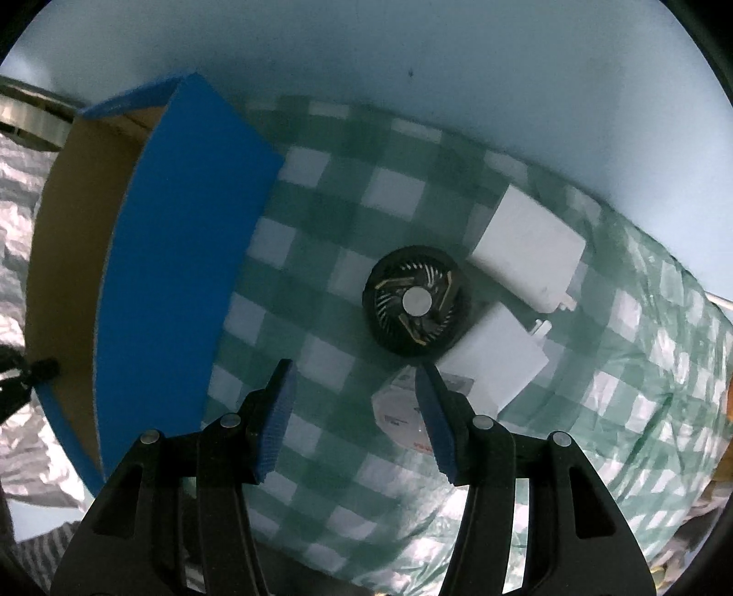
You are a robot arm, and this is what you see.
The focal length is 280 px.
**Question:** Give a pixel on the checkered cloth, and its distance along the optical axis in meters.
**Answer:** (321,358), 0.180 meters

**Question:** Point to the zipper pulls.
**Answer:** no zipper pulls in view

